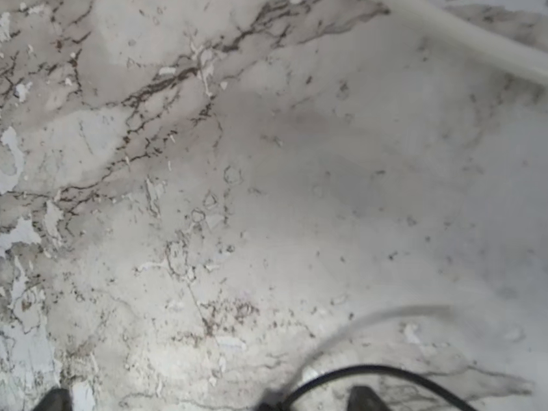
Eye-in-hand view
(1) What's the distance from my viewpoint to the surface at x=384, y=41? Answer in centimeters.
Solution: 13.1
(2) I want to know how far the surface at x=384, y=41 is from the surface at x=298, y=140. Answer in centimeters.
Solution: 3.6
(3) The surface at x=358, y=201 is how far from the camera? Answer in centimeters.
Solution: 13.9
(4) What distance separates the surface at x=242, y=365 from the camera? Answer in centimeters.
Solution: 15.5
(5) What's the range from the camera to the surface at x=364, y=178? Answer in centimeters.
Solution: 13.8
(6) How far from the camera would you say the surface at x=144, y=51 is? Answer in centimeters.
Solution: 14.4
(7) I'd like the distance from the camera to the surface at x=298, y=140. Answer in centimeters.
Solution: 14.0
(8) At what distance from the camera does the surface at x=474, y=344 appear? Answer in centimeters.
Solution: 14.0
